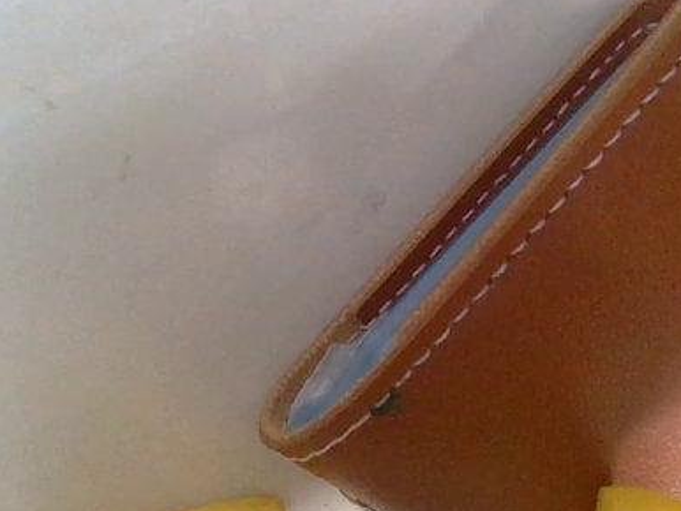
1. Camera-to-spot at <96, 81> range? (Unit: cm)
around 7.2 cm
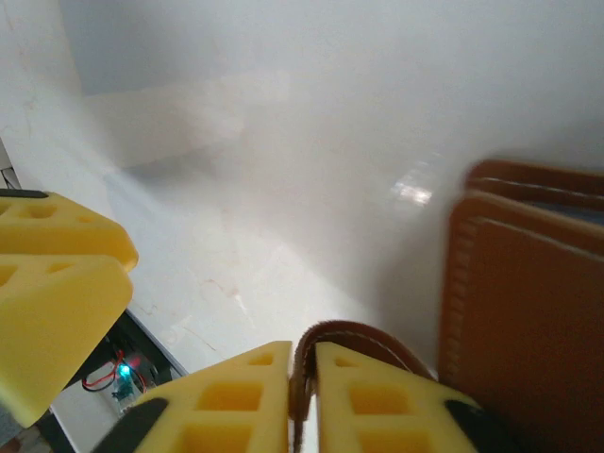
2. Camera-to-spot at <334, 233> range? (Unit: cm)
around 9.9 cm
